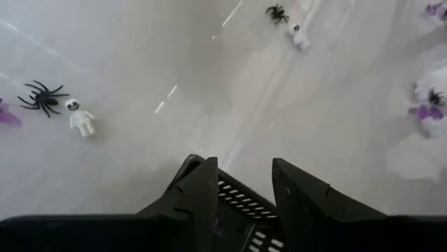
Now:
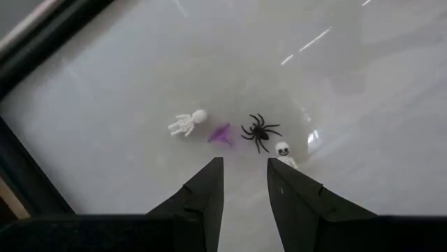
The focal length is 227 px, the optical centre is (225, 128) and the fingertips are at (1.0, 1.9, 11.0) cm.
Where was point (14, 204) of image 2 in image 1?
out of view
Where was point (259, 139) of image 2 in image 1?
[46, 105]
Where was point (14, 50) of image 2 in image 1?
out of view
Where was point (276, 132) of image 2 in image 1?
[64, 94]
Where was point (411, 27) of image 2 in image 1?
out of view
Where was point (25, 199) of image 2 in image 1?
out of view
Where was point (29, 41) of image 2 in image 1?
out of view
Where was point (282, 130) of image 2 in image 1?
[68, 90]
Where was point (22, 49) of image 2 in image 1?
out of view
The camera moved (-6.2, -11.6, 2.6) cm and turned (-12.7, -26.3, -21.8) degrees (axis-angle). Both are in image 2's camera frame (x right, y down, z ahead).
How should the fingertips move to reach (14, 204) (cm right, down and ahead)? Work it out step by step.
Same point in image 1: out of view, so can't triangulate
Estimated depth ≈ 21.1 cm
Right of the camera ≈ -19.9 cm
Down from the camera ≈ 7.2 cm
Offset = (right, down, depth) − fingertips = (-19.9, 7.2, 21.1) − (1.0, 1.9, 11.0) = (-20.9, 5.3, 10.1) cm
Would closing now pinch that exact spot? no
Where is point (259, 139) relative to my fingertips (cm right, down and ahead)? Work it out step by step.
Same point in image 1: (46, 105)
Lens distortion: small
Without the rotation = (46, 105) rotated by (12.7, 26.3, 21.8) degrees = (195, 23)
Disparity in y = 23 − 139 = -116 px
Pixels from centre = 23 − 128 = -105 px
Depth = (focal length × move down − pixels from centre × move ahead) ÷ disparity = (227 × (-11.6) − (-105) × 2.6) ÷ (-116) = (-2633.2 − (-273)) ÷ (-116) = -2360.2 ÷ (-116) = 20.3 cm
Right of the camera = (x − centre x) × depth ÷ focal length = (259 − 225) × 20.3 ÷ 227 = 3.0 cm
Down from the camera = (y − centre y) × depth ÷ focal length = (139 − 128) × 20.3 ÷ 227 = 1.0 cm
Offset = (right, down, depth) − fingertips = (3.0, 1.0, 20.3) − (1.0, 1.9, 11.0) = (2.0, -0.9, 9.3) cm
Would closing now pinch that exact spot? no
